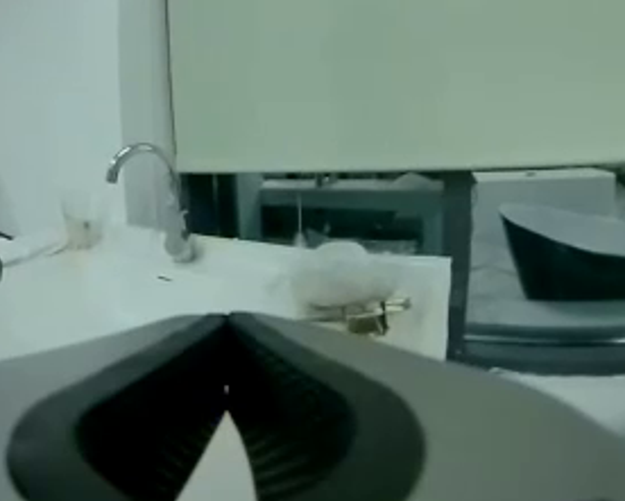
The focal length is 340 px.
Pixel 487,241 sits 1.510 m from the camera.
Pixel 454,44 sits 0.597 m from the camera.
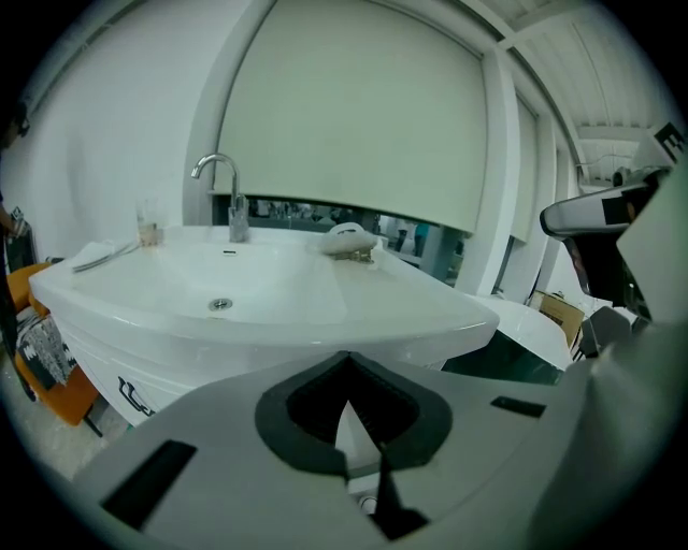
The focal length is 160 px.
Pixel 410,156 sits 0.683 m from the camera.
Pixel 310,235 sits 0.561 m from the camera.
